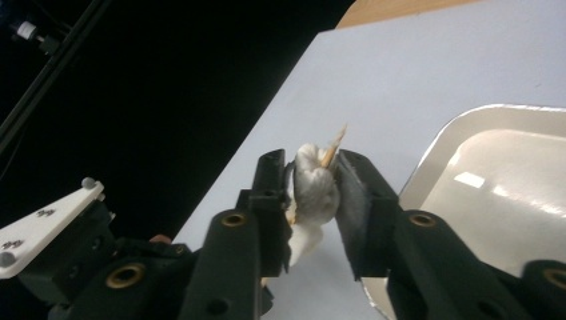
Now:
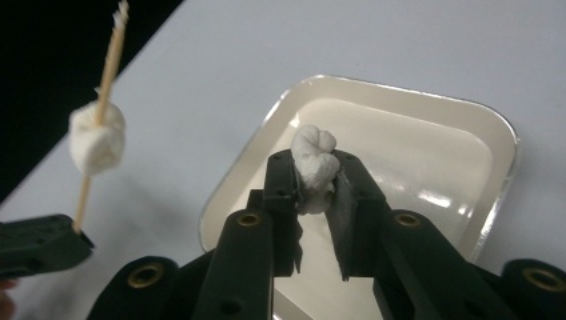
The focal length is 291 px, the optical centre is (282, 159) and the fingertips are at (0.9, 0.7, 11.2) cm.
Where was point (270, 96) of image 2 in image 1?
[426, 135]
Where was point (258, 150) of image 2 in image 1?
[416, 192]
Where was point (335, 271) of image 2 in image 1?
out of view
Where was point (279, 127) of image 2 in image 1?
[438, 167]
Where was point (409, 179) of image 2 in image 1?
out of view
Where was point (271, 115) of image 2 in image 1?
[427, 154]
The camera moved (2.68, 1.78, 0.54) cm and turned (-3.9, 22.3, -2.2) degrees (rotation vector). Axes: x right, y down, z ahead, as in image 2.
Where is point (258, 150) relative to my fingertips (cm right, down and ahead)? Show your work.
Same point in image 1: (416, 192)
Lens distortion: small
Without the rotation = (416, 192) rotated by (3.9, -22.3, 2.2) degrees = (293, 172)
Shift in x = 293 − 258 = 35 px
Pixels from centre = 293 − 282 = 11 px
Depth = (focal length × move right − pixels from centre × move ahead) ÷ shift = (291 × 2.68 − 11 × 0.54) ÷ 35 = (779.88 − 5.94) ÷ 35 = 773.94 ÷ 35 = 22.1 cm
Right of the camera = (x − centre x) × depth ÷ focal length = (258 − 282) × 22.1 ÷ 291 = -1.8 cm
Down from the camera = (y − centre y) × depth ÷ focal length = (150 − 159) × 22.1 ÷ 291 = -0.7 cm
From the fingertips = (right, down, depth) − fingertips = (-1.8, -0.7, 22.1) − (0.9, 0.7, 11.2) = (-2.7, -1.4, 10.9) cm
Would closing now pinch that exact spot? no
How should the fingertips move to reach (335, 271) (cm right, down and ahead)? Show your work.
Same point in image 1: out of view, so can't triangulate
Estimated depth ≈ 16.1 cm
Right of the camera = (x − centre x) × depth ÷ focal length = (335 − 282) × 16.1 ÷ 291 = 2.9 cm
Down from the camera = (y − centre y) × depth ÷ focal length = (271 − 159) × 16.1 ÷ 291 = 6.2 cm
From the fingertips = (right, down, depth) − fingertips = (2.9, 6.2, 16.1) − (0.9, 0.7, 11.2) = (2.0, 5.5, 4.9) cm
Would closing now pinch that exact spot? no
